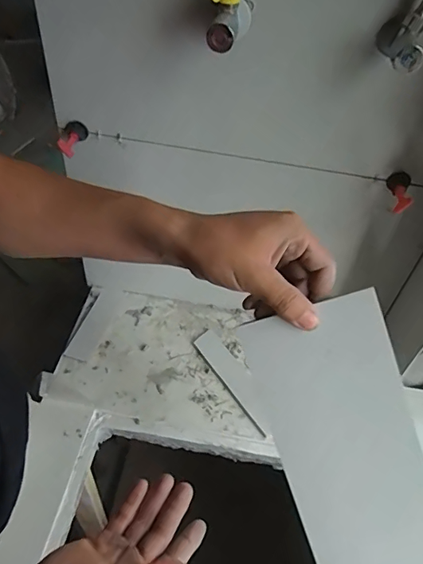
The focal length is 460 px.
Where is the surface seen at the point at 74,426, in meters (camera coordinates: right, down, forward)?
(-0.225, 0.239, 0.758)

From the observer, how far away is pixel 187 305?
952 millimetres

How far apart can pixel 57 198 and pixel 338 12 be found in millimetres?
387

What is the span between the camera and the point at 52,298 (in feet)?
7.03

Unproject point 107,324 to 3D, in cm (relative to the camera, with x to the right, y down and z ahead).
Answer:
(-20.3, 8.5, 90.6)

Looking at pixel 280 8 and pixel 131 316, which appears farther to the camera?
pixel 131 316

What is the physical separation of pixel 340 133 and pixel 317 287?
33.6 cm

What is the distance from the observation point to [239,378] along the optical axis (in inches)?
32.87

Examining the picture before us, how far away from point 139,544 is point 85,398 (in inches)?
13.51

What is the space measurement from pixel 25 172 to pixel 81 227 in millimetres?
86

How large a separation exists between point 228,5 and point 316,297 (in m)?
0.34

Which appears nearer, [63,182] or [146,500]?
[63,182]

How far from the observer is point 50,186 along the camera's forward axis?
1.477ft

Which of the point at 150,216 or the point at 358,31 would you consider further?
the point at 358,31

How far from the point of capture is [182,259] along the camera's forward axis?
41.6 centimetres

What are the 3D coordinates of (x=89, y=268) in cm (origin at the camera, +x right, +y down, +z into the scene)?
(-25.7, -2.8, 97.4)

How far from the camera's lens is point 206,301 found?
951 millimetres

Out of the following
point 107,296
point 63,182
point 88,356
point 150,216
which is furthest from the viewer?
point 107,296

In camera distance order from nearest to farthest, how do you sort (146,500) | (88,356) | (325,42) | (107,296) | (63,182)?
1. (63,182)
2. (146,500)
3. (325,42)
4. (88,356)
5. (107,296)

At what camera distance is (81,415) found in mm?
771

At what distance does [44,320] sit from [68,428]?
56.57 inches

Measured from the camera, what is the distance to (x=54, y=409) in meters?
0.77

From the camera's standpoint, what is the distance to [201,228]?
401 millimetres
